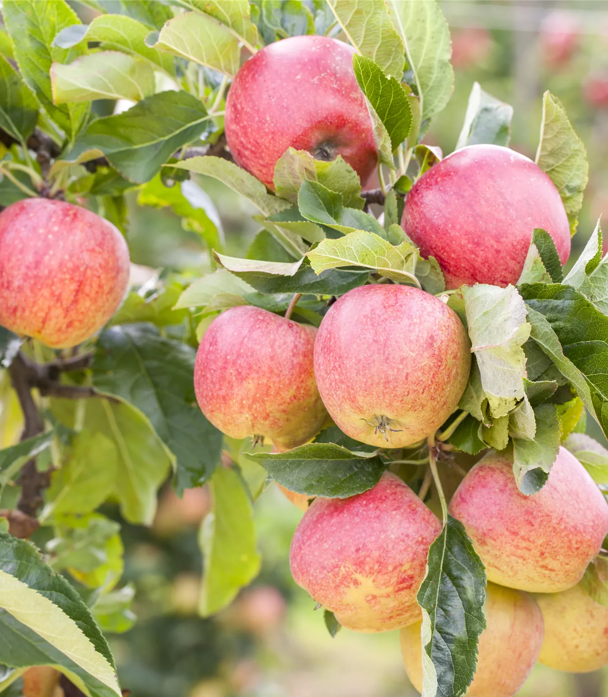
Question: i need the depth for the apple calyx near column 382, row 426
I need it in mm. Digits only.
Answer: 420

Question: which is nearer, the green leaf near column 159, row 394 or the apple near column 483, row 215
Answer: apple

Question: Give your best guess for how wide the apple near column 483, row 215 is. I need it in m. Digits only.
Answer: 0.065

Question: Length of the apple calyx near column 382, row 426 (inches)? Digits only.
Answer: 0.6

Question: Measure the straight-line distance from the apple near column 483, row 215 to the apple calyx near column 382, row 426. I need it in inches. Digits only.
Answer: 3.7

